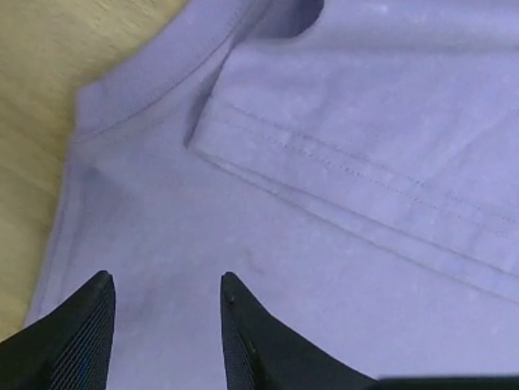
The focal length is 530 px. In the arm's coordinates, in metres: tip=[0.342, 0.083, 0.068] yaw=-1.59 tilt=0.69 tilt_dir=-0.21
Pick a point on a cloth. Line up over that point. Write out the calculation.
Cloth: at (368, 128)
Going straight down, the gripper lands at: (147, 238)
Error right in the image ≈ 0.083 m
Error up in the image ≈ 0.041 m
Image right, in the arm's axes = (cos(yaw), sin(yaw)) = (cos(-1.59), sin(-1.59)) = (-0.019, -1.000)
Image up, in the arm's axes = (-sin(yaw), cos(yaw)) = (1.000, -0.019)
Move = error right · image right + error up · image up = 0.083 · (-0.019, -1.000) + 0.041 · (1.000, -0.019) = (0.039, -0.084) m
New position = tip + move = (0.342, 0.083) + (0.039, -0.084) = (0.381, -0.001) m
Distance to move = √(0.039² + (-0.084)²) = 0.093 m
Lined up before moving (within 0.02 m)? 0.093 ≥ 0.02, so no
